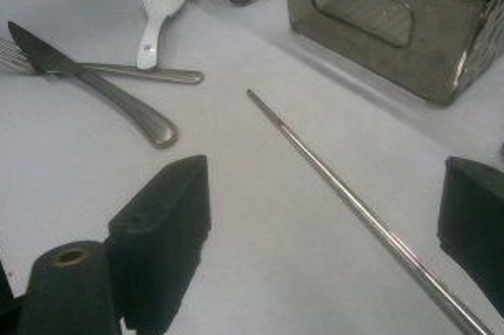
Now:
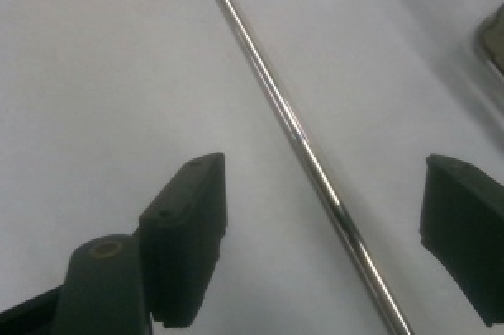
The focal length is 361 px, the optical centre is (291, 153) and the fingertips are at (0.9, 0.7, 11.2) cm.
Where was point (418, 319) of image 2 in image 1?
out of view
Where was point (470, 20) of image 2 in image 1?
[492, 146]
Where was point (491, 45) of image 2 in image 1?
out of view
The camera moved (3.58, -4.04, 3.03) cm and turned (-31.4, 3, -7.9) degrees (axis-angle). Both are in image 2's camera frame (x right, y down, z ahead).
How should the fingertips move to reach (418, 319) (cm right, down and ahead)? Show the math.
Same point in image 1: out of view, so can't triangulate
Depth by eye ≈ 14.4 cm
Right of the camera = (x − centre x) × depth ÷ focal length = (418 − 291) × 14.4 ÷ 361 = 5.1 cm
Down from the camera = (y − centre y) × depth ÷ focal length = (319 − 153) × 14.4 ÷ 361 = 6.6 cm
Offset = (right, down, depth) − fingertips = (5.1, 6.6, 14.4) − (0.9, 0.7, 11.2) = (4.2, 5.9, 3.2) cm
Between the fingers? no
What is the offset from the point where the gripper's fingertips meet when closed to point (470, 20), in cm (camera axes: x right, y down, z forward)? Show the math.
Same point in image 1: (492, 146)
Lens distortion: small
Without the rotation = (492, 146) rotated by (31.4, -3, 7.9) degrees = (510, -39)
Disparity in y = -39 − 20 = -59 px
Pixels from centre = -39 − 153 = -192 px
Depth = (focal length × move down − pixels from centre × move ahead) ÷ disparity = (361 × (-4.04) − (-192) × 3.03) ÷ (-59) = (-1458.44 − (-581.76)) ÷ (-59) = -876.68 ÷ (-59) = 14.9 cm
Right of the camera = (x − centre x) × depth ÷ focal length = (470 − 291) × 14.9 ÷ 361 = 7.4 cm
Down from the camera = (y − centre y) × depth ÷ focal length = (20 − 153) × 14.9 ÷ 361 = -5.5 cm
Offset = (right, down, depth) − fingertips = (7.4, -5.5, 14.9) − (0.9, 0.7, 11.2) = (6.5, -6.2, 3.7) cm
Between the fingers? no
